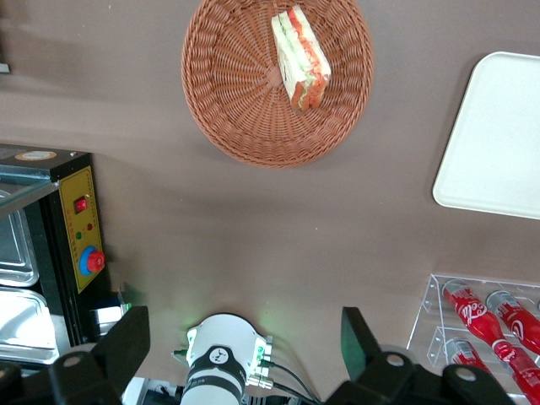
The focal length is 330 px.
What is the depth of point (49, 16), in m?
0.539
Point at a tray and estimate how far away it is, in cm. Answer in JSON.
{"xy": [499, 143], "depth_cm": 56.7}
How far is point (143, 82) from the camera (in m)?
0.568
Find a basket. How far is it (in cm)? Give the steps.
Pixel: (236, 102)
Edge pixels: (182, 83), (371, 83)
Size in pixels = 371 − 182 = 189 px
True size ≈ 29.3 cm
Distance = focal length × true size ÷ size in pixels = 330 × 29.3 ÷ 189 = 51.2 cm
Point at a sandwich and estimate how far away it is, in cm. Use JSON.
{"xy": [299, 58], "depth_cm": 44.4}
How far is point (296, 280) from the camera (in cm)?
70.6
